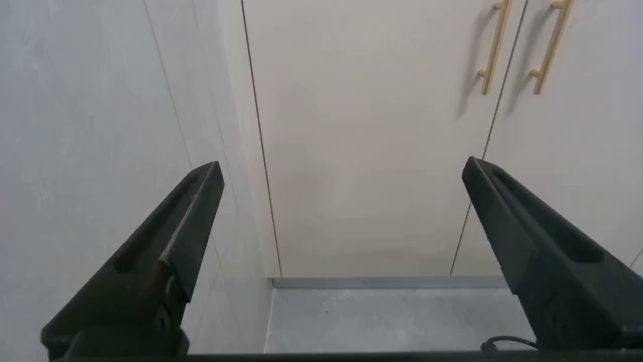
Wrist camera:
Seen from the camera, which is farther off, pixel column 96, row 72 or pixel column 181, row 145? Answer: Pixel column 181, row 145.
Seen from the camera, which is farther off, pixel column 352, row 276 or pixel column 205, row 30? Answer: Pixel column 352, row 276.
Seen from the camera, which is farther off, pixel column 304, row 286 or pixel column 112, row 40? Answer: Pixel column 304, row 286.
